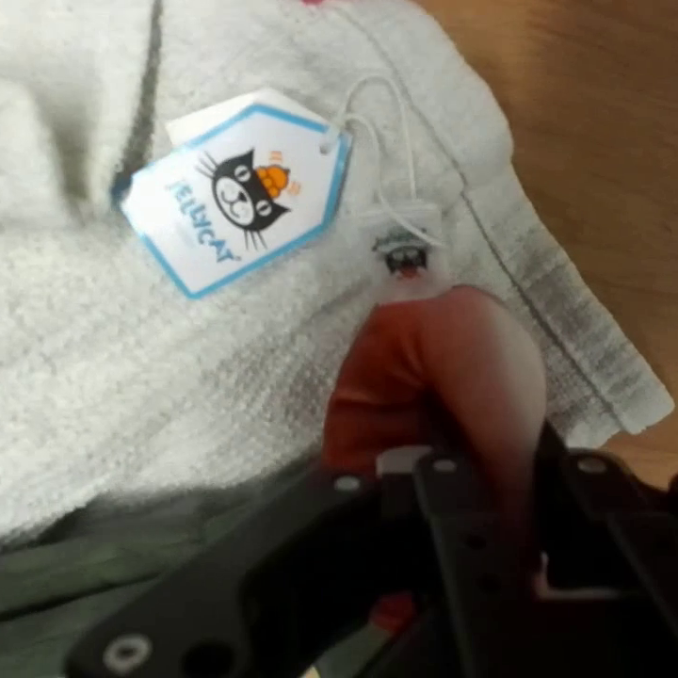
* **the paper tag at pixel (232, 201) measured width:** 33 mm.
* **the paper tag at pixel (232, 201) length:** 47 mm.
